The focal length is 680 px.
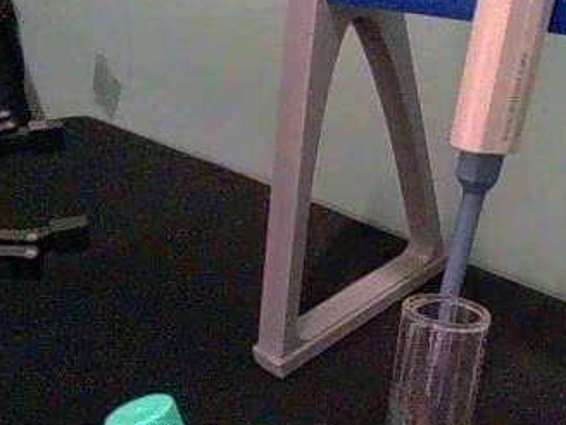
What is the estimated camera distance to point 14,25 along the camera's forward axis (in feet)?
3.05

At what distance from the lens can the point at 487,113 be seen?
24.3 cm

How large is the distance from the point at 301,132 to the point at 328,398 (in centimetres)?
14.8

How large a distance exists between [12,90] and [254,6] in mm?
517

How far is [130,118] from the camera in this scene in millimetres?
803

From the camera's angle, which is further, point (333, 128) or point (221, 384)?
point (333, 128)

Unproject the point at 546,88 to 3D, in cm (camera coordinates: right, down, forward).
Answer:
(15.6, -7.3, 39.4)

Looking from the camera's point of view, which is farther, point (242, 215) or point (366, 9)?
point (242, 215)

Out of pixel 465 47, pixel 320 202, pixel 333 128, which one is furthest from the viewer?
pixel 320 202

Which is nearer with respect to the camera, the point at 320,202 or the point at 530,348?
the point at 530,348

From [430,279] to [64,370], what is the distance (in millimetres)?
246

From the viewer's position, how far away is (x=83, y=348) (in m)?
0.44

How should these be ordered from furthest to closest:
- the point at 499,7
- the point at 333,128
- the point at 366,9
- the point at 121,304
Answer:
the point at 333,128
the point at 121,304
the point at 366,9
the point at 499,7

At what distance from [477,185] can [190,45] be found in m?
0.45

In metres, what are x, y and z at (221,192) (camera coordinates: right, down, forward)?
(-0.054, -0.017, 0.629)

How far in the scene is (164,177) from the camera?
673 mm

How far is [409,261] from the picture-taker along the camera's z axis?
0.47m

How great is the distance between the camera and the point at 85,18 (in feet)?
2.60

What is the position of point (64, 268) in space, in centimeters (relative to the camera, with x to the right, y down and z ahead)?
(-16.4, 4.3, 53.1)

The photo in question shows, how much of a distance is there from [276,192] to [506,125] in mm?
146

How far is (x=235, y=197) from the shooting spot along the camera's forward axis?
0.62m

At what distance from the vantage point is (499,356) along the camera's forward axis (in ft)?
1.27

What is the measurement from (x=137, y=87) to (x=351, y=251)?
365mm
